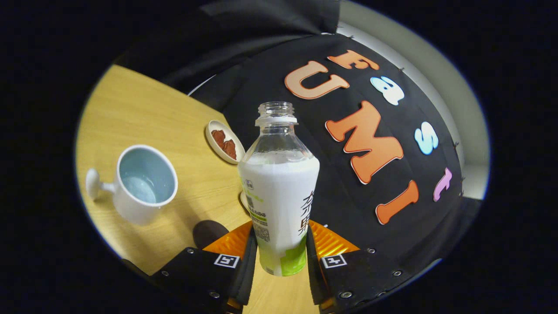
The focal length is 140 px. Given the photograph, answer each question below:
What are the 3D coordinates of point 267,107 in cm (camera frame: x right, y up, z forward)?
(-1.1, 4.4, 9.2)

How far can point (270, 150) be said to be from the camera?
8.7cm

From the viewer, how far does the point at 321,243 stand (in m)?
0.093

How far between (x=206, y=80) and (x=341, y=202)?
44.24 inches

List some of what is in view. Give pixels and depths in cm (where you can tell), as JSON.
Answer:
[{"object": "cup", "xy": [141, 183]}, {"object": "wooden table", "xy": [144, 109]}, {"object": "bottle", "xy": [279, 192], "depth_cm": 8.2}, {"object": "small shallow dish", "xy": [224, 141], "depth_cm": 55.7}, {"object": "black cloth wall", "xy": [348, 205], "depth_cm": 53.4}]

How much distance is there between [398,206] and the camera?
48.2 cm

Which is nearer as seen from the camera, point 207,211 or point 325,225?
point 207,211

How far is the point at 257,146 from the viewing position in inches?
3.64

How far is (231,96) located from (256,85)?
0.166 metres

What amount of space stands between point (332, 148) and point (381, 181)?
0.276m

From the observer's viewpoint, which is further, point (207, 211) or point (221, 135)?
point (221, 135)

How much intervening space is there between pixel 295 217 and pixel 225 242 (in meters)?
0.064

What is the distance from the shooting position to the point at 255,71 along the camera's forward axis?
26.89 inches

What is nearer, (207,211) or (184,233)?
(184,233)

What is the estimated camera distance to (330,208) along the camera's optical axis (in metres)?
0.551

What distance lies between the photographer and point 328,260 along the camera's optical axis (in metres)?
0.064

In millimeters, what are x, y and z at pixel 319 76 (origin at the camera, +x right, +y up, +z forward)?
(197, 522, 608)

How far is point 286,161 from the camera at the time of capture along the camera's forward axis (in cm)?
8.1
